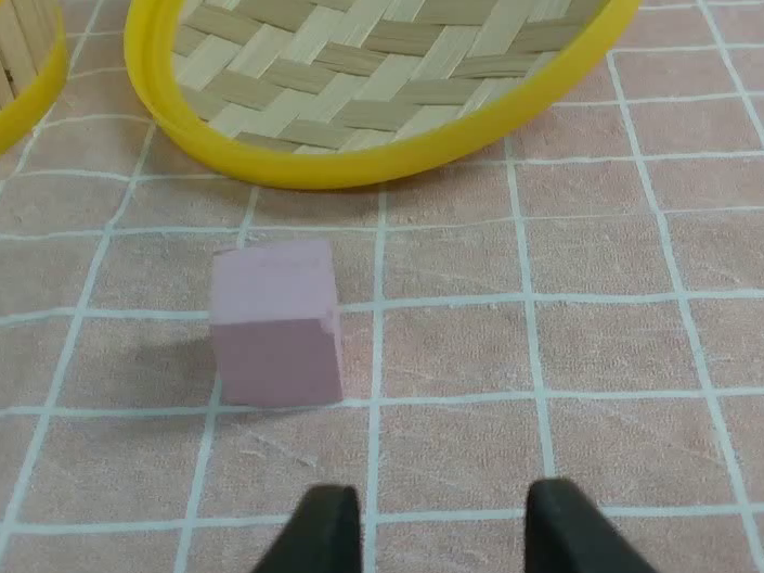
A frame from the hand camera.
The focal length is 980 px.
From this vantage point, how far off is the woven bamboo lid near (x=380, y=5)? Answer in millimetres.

425 millimetres

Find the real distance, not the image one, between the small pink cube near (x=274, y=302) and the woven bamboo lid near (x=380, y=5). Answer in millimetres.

204 millimetres

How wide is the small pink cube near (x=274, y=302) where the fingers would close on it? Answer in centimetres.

3.4 centimetres

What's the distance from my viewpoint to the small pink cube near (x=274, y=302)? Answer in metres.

0.269 metres

